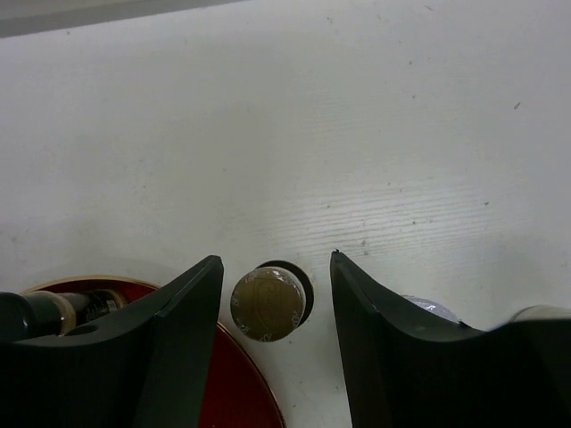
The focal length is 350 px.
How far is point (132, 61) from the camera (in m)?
0.32
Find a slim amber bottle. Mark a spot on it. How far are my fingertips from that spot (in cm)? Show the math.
Where the fingertips would meet: pixel (275, 262), depth ≈ 14.9 cm
Slim amber bottle: pixel (269, 304), depth ≈ 13.1 cm
Ahead = object depth − fingertip depth = 13.1 − 14.9 = -1.8 cm
Right of the fingertips ≈ -0.1 cm
Down from the fingertips ≈ 1.3 cm
Distance = √(ahead² + right² + down²) = √((-1.8)² + (-0.1)² + 1.3²) = 2.2 cm
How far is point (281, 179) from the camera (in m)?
0.30
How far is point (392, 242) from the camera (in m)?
0.28
